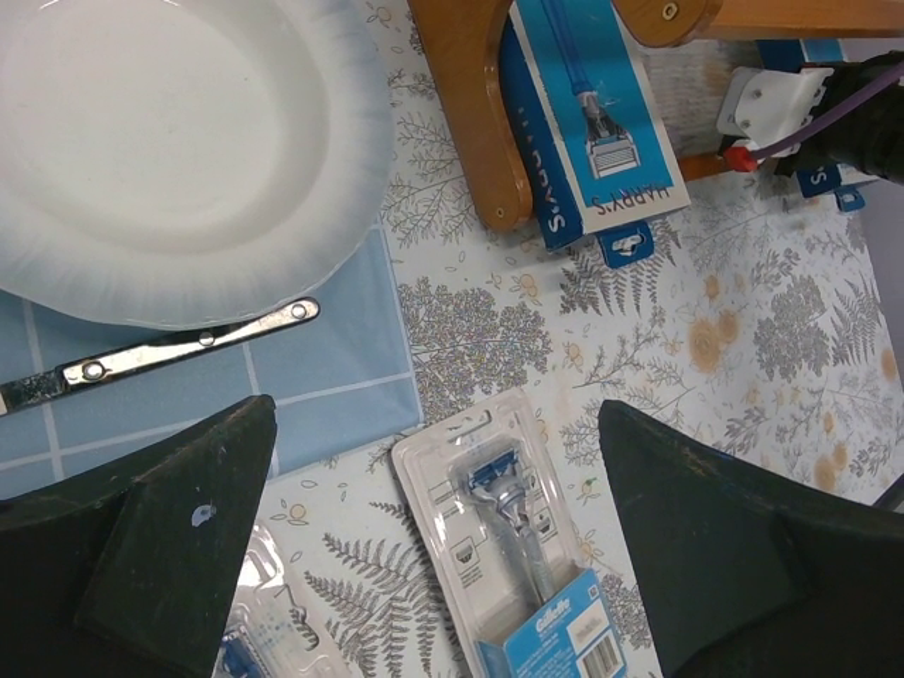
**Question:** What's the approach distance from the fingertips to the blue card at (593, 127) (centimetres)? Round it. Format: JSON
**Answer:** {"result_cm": 24}

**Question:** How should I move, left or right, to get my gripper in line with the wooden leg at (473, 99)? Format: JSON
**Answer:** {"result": "right"}

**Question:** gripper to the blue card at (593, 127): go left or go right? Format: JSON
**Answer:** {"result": "right"}

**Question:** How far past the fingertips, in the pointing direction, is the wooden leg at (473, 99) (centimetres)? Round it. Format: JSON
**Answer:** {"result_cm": 24}

